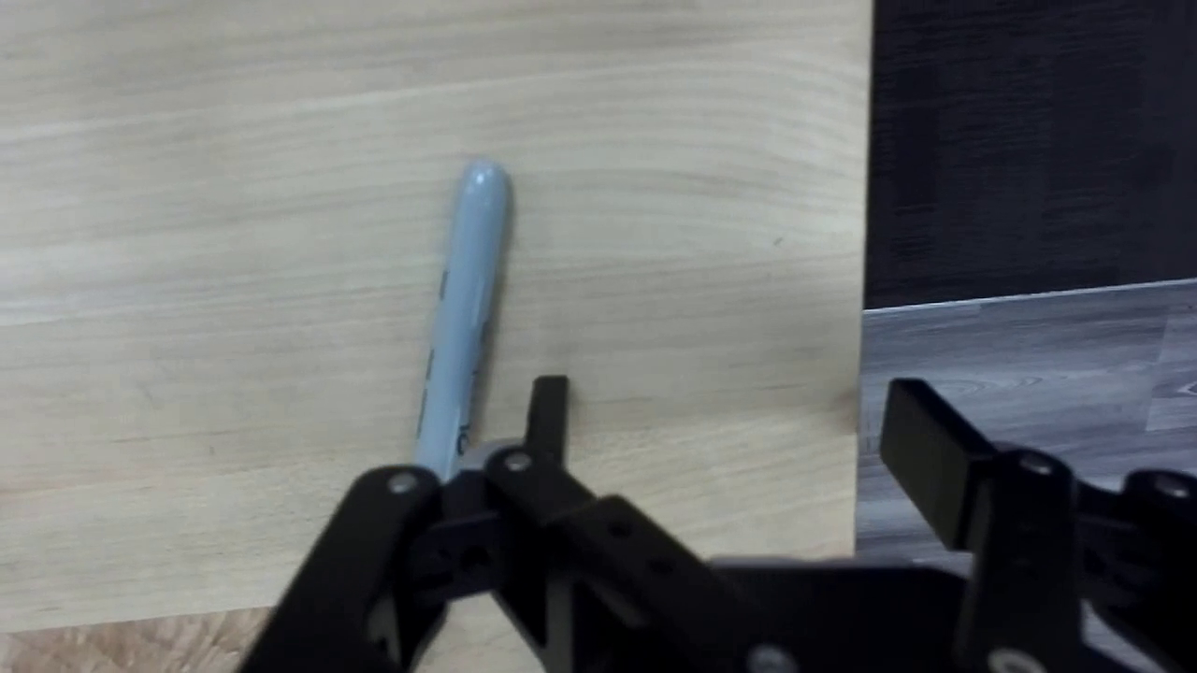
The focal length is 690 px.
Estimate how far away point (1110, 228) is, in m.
1.076
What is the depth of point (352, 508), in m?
0.104
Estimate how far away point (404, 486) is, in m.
0.109
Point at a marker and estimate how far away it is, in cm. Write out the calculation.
Pixel: (483, 193)
Edges: (435, 315), (487, 324)
Apparent span = sqrt((487 - 435)**2 + (324 - 315)**2) = 53 px
True span ~ 1.1 cm
Distance from the camera = focal length * true span / apparent span = 690 * 1.1 / 53 = 14.3 cm
